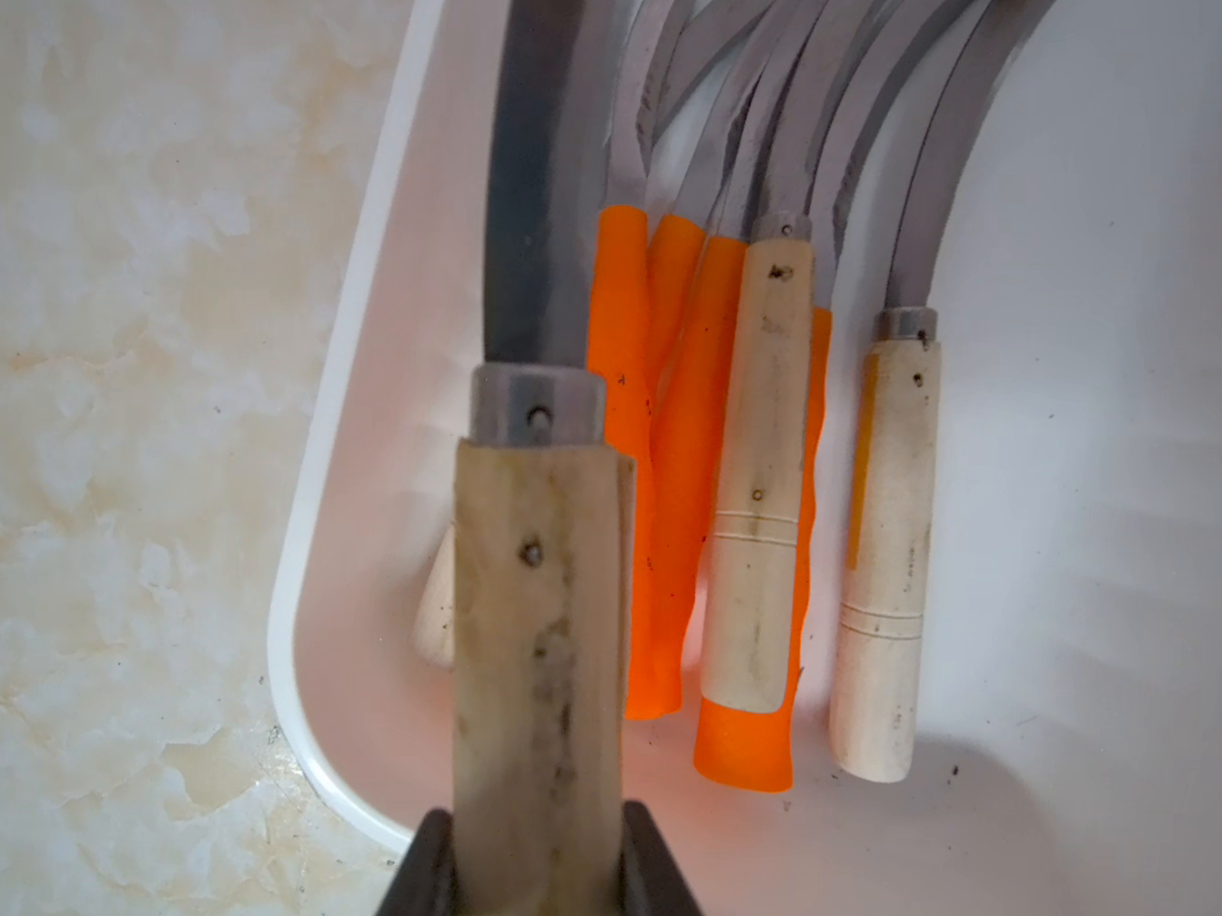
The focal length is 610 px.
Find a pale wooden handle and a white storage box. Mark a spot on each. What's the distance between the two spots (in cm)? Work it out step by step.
Pale wooden handle: pixel (752, 551), depth ≈ 17.3 cm
White storage box: pixel (1183, 574), depth ≈ 17.5 cm
Offset in the image plane ≈ 12.5 cm
Depth offset = 17.5 - 17.3 = 0.2 cm
Distance = sqrt(offset in the image plane^2 + depth offset^2) = sqrt(12.5^2 + 0.2^2) = 12.5 cm
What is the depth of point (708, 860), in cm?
18.4
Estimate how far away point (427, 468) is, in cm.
20.8
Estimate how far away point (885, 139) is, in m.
0.200
